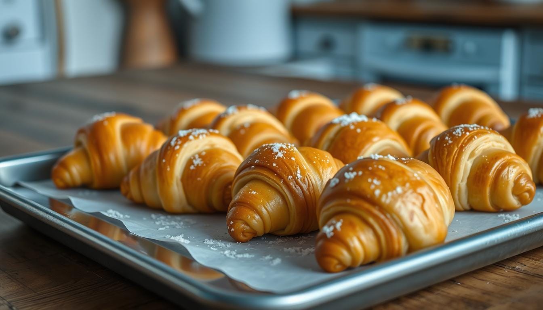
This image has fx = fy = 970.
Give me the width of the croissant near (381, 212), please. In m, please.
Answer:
My estimate is 0.067 m.
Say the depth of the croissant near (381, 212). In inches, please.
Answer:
Around 24.5 in.
